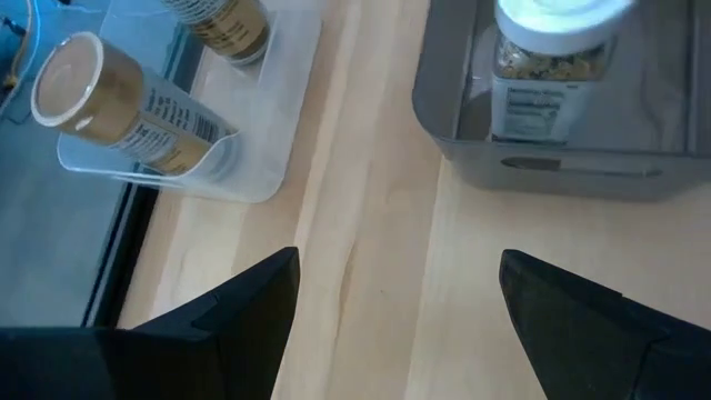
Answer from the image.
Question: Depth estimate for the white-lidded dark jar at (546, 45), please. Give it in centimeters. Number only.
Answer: 12.4

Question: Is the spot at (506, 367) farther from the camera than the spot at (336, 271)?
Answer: no

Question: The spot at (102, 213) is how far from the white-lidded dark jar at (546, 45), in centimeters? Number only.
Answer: 34.9

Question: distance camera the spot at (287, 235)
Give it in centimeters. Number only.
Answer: 25.7

